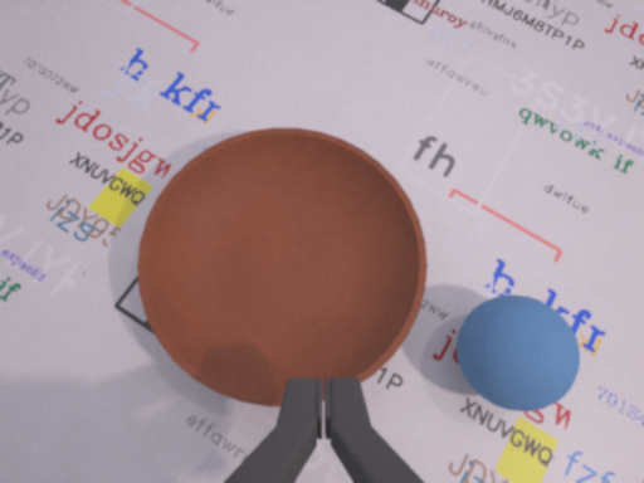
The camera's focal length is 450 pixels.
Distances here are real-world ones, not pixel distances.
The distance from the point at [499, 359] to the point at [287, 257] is 9 cm.
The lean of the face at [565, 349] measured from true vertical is 66 deg.
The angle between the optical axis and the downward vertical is 18 deg.
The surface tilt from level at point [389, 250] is 40 deg.
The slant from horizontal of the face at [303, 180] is 32 deg.
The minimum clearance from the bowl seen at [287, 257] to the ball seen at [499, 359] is 2 cm.
